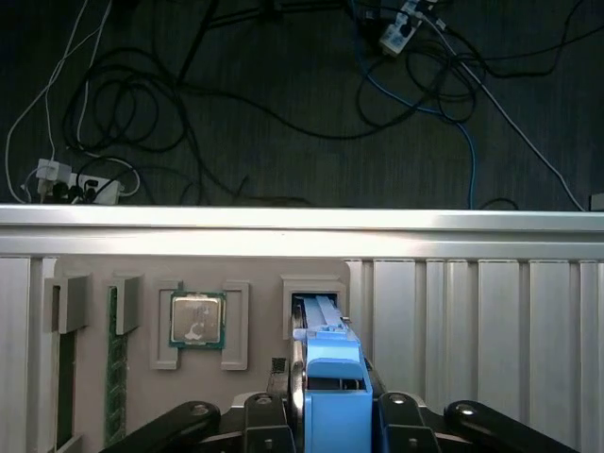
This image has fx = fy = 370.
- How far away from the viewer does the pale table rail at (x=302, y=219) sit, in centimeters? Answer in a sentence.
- The camera is separated from the pale table rail at (x=302, y=219) by 27.5 cm.
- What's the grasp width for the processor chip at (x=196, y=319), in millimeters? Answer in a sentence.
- A gripper closing on the processor chip at (x=196, y=319) needs an opening of about 36 mm.
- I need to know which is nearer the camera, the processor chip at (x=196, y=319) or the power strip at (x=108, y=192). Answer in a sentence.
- When the processor chip at (x=196, y=319) and the power strip at (x=108, y=192) are compared by distance to the camera, the closer is the processor chip.
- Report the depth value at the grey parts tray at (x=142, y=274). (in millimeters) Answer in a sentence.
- The grey parts tray at (x=142, y=274) appears at a camera distance of 258 mm.
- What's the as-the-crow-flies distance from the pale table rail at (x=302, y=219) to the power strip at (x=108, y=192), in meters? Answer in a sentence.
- Taking depth into account, the pale table rail at (x=302, y=219) and the power strip at (x=108, y=192) are 0.973 m apart.
